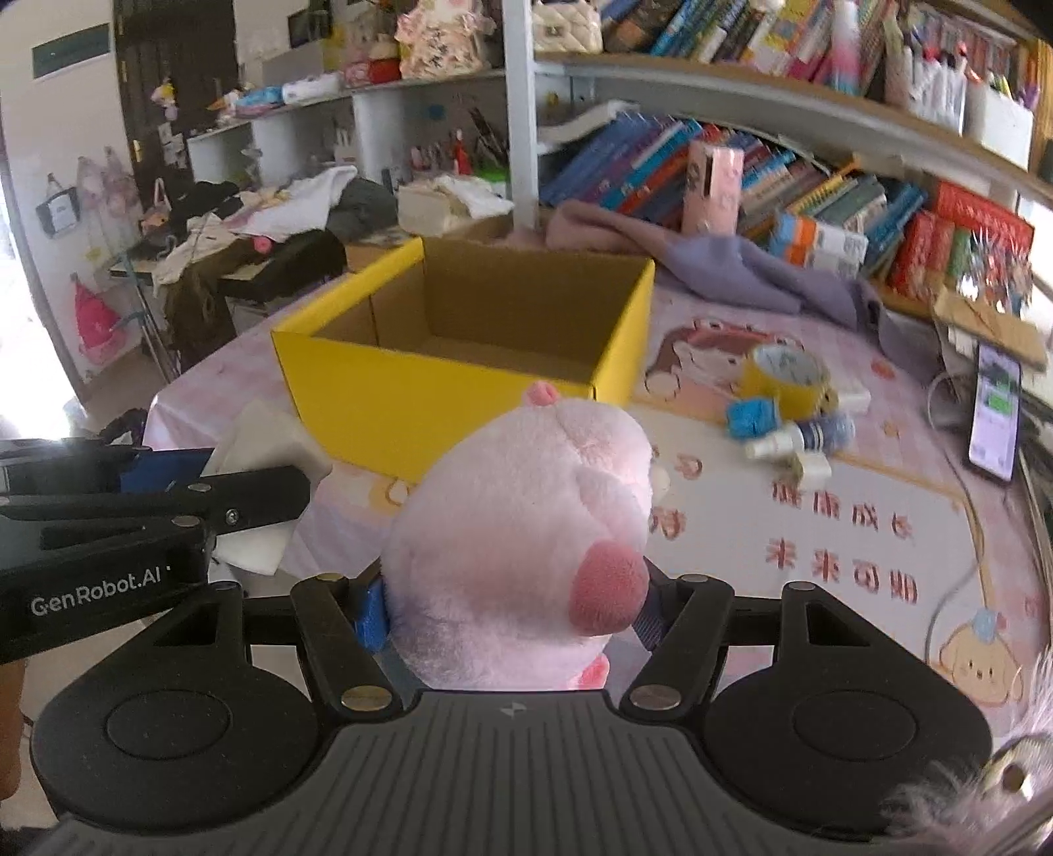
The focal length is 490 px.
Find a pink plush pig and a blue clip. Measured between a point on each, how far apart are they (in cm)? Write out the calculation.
Pink plush pig: at (527, 527), depth ≈ 9.7 cm
Blue clip: at (751, 419), depth ≈ 37.7 cm
Gap across the image ≈ 20.1 cm
Depth gap = 37.7 − 9.7 = 28.0 cm
Distance = √(gap across the image² + depth gap²) = √(20.1² + 28.0²) = 34.5 cm
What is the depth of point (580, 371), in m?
0.464
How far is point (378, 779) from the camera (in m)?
0.042
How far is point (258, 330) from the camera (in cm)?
58.2
